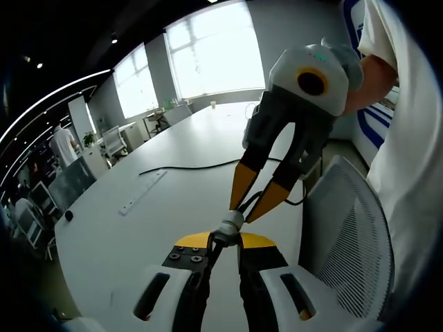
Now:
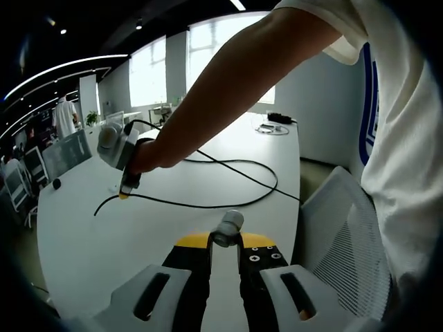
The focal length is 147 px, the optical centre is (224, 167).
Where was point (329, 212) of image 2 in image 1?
[333, 203]
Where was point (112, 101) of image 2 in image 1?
[105, 117]
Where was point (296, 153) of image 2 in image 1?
hidden
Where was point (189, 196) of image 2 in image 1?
[197, 205]
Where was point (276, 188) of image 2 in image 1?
hidden
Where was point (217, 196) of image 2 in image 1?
[223, 201]
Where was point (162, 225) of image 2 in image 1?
[177, 239]
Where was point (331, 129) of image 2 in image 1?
hidden
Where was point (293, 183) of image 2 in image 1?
hidden
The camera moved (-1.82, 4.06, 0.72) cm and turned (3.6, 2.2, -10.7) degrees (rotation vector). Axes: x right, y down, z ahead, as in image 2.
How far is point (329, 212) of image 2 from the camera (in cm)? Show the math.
Same point in image 1: (333, 203)
Lens distortion: too large to triangulate
Depth by eye ≈ 25.4 cm
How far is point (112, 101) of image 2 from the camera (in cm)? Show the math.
Same point in image 1: (105, 117)
Lens distortion: too large to triangulate
Depth by eye ≈ 409.7 cm
